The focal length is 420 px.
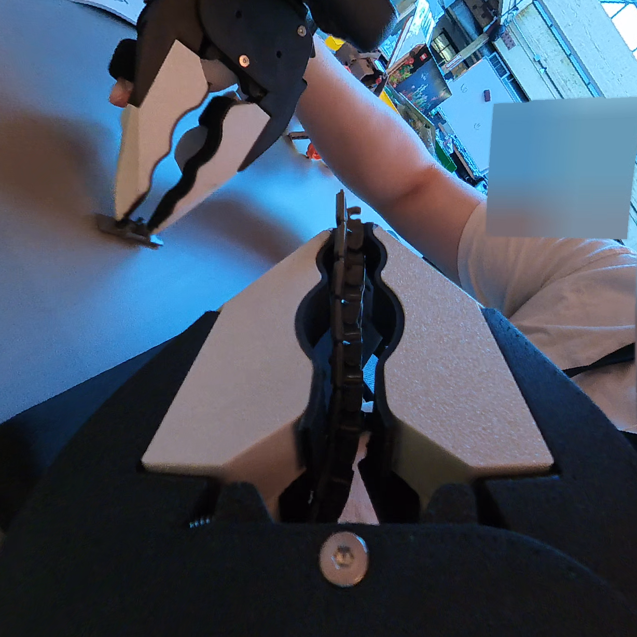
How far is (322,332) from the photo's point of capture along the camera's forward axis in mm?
109

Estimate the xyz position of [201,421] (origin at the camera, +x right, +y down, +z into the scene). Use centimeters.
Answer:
(-1.9, 1.7, 7.6)

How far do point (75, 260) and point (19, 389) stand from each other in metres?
0.071

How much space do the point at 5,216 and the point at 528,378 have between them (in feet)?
0.746

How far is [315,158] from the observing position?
1.913 feet

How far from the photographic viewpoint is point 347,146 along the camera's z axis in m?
0.383

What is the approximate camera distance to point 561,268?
34.9 centimetres

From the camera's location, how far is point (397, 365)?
8.1 cm

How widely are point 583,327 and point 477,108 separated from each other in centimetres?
412.9

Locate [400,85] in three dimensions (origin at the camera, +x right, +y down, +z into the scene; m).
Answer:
(0.285, -0.788, 1.301)

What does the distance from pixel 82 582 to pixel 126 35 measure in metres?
0.427

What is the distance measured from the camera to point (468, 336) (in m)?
0.086

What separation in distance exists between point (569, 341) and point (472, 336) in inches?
10.73

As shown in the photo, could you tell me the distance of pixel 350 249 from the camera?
0.389ft

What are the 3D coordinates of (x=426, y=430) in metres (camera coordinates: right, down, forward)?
(0.019, 0.018, 0.070)

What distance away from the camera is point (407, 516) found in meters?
0.247

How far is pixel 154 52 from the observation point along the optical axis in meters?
0.203

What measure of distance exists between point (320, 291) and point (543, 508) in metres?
0.063
